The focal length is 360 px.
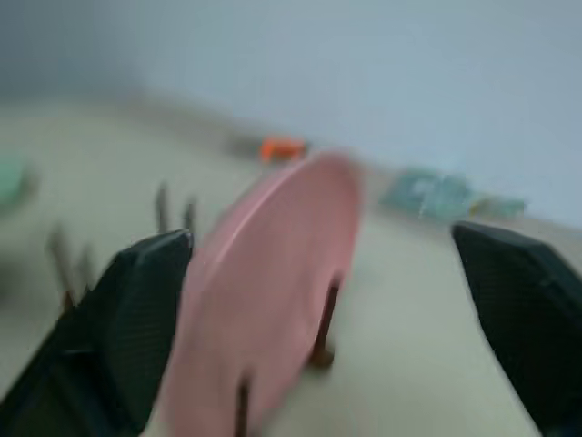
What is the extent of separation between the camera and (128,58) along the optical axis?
86.1cm

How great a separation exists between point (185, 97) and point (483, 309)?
856 millimetres

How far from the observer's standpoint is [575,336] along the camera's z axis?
6.0cm

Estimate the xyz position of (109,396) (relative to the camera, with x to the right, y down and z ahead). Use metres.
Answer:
(-0.030, 0.030, 0.061)

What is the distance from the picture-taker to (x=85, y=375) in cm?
5.7

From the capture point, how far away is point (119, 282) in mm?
67

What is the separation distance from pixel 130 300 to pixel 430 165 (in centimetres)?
61.7

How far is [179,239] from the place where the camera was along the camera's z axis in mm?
93

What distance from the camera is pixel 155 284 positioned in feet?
0.25

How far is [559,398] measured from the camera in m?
0.06

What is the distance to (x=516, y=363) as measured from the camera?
7.5 centimetres

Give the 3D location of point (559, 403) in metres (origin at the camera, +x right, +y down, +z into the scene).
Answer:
(0.049, 0.033, 0.064)

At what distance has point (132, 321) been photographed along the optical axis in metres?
0.07

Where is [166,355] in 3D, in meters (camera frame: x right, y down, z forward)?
(-0.027, 0.031, 0.082)

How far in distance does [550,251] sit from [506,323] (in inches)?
0.70
